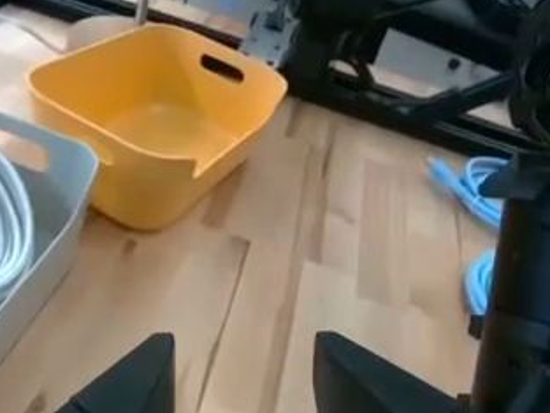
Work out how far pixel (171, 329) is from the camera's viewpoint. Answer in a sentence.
It's roughly 36.1 centimetres from the lens.
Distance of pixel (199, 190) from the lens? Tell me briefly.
Looks like 44.2 centimetres.
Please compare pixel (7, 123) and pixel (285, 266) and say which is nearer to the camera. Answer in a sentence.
Pretty sure it's pixel (7, 123).
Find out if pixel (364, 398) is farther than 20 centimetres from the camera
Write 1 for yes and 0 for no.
0
